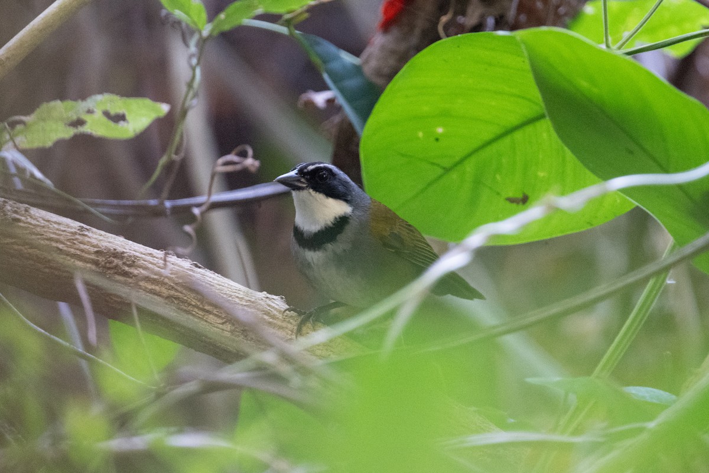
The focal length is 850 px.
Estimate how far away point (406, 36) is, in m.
0.514
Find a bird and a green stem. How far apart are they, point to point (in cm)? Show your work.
Bird: at (355, 242), depth ≈ 48.4 cm
Green stem: at (180, 119), depth ≈ 44.3 cm
Difference across the image ≈ 11.2 cm
Depth difference = 48.4 − 44.3 = 4.1 cm
Straight-line distance = √(difference across the image² + depth difference²) = √(11.2² + 4.1²) = 11.9 cm
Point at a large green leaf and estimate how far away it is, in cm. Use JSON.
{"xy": [471, 143], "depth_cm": 41.2}
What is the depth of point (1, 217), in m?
0.382
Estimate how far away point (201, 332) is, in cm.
37.9
